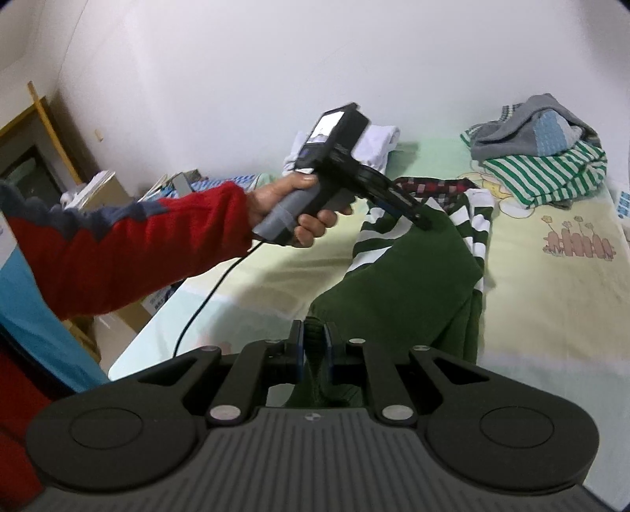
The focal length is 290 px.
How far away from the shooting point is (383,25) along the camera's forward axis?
19.66 inches

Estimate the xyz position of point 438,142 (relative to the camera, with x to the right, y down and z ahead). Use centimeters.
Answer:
(30.7, -28.6, 64.9)

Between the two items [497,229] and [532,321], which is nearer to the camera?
[532,321]

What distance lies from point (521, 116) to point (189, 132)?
1120mm

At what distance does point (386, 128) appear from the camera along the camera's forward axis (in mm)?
604

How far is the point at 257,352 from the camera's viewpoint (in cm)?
8.8

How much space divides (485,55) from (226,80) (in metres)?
0.750

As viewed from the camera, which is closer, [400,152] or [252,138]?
[400,152]

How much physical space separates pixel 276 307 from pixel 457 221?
297 mm

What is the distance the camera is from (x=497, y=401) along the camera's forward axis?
0.170 ft

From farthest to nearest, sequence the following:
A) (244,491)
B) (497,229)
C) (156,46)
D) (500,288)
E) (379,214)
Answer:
1. (156,46)
2. (379,214)
3. (497,229)
4. (500,288)
5. (244,491)

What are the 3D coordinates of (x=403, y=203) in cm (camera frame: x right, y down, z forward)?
(10.5, -6.3, 33.5)

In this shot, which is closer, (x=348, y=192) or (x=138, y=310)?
(x=348, y=192)

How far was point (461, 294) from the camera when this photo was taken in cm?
29.3

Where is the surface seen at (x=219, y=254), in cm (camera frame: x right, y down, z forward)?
(-12.1, -0.3, 35.4)

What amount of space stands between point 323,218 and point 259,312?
7.00 inches

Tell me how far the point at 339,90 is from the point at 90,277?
69.5 cm

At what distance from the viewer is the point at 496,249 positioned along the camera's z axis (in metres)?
0.357

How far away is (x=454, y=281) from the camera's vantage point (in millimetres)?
300

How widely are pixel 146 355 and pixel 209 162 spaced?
0.891m

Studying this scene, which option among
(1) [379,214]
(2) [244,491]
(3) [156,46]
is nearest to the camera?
(2) [244,491]

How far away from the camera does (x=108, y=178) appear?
45.10 inches

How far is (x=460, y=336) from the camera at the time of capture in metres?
0.260
